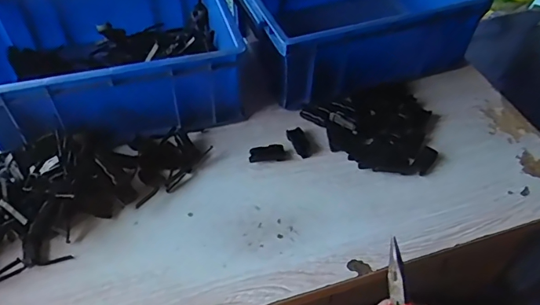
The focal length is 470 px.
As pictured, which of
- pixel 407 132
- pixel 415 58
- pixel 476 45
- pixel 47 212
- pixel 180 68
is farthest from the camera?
pixel 476 45

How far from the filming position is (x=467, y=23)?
67.1 centimetres

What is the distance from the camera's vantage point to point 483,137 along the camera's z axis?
667 mm

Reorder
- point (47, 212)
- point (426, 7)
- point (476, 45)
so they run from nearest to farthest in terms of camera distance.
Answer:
1. point (47, 212)
2. point (426, 7)
3. point (476, 45)

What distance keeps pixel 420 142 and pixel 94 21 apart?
543 millimetres

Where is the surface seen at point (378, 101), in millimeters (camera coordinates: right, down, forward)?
(162, -77, 696)

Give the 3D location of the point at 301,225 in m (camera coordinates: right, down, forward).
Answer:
(0.039, 0.088, 0.566)

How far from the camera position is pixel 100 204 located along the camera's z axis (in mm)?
552

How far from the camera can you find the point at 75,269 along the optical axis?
1.704 feet

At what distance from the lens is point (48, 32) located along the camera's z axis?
2.460 feet

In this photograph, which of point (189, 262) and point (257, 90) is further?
point (257, 90)

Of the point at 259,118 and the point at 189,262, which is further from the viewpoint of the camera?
the point at 259,118

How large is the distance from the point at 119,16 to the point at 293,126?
349 mm

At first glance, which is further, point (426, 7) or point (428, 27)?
point (426, 7)

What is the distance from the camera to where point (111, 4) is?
0.745 meters

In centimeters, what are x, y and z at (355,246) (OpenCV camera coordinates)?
(10.0, 11.0, 54.6)

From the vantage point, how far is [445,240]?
1.811 feet

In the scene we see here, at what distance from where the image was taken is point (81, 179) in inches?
21.40

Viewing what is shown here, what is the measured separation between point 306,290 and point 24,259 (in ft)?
1.022

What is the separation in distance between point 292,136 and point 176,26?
0.311m

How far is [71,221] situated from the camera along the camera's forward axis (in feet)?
1.770

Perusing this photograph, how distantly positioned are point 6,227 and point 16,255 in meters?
0.035

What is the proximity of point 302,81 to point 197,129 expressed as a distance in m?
0.164
